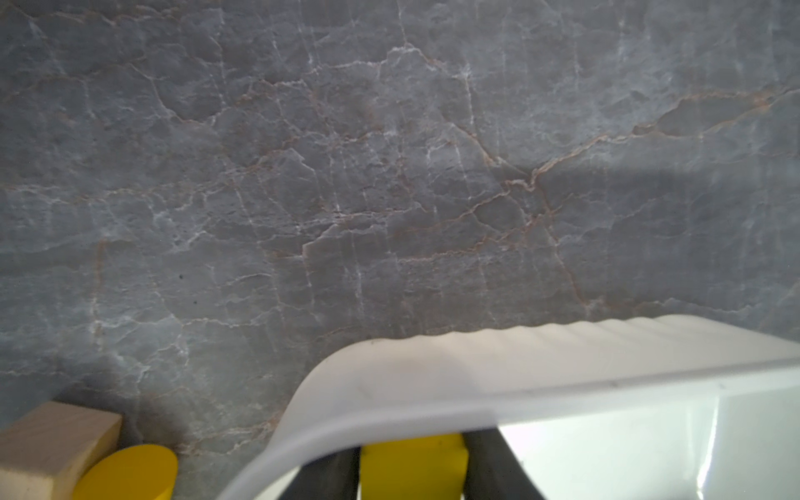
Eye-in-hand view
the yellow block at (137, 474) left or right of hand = left
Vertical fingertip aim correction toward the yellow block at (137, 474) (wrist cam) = down
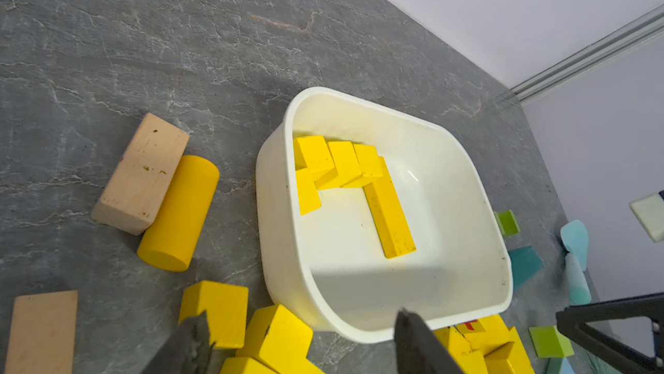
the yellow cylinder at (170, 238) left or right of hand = left
